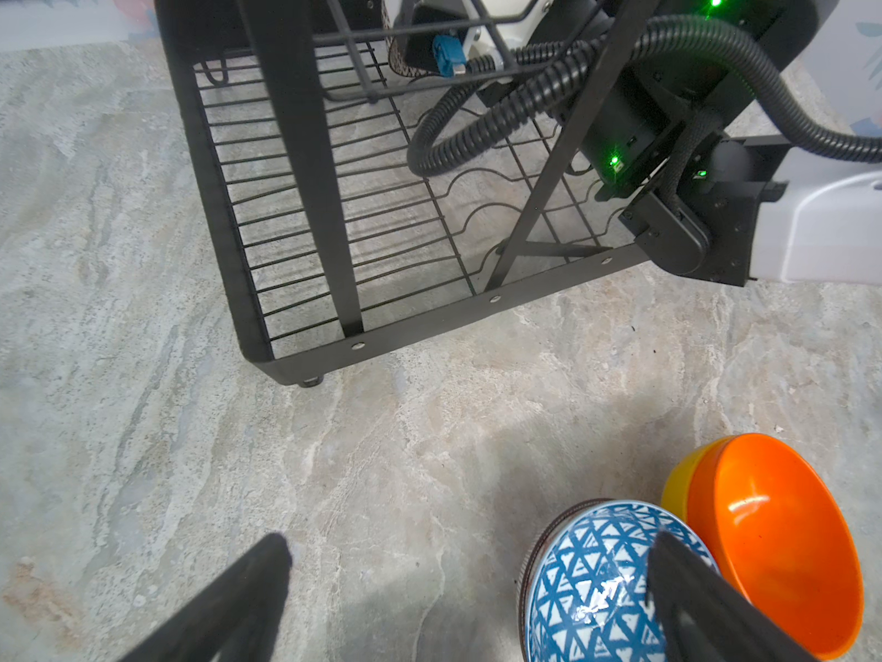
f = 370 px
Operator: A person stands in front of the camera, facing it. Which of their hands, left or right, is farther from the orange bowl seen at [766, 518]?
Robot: right
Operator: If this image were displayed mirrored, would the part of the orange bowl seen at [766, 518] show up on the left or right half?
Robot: left
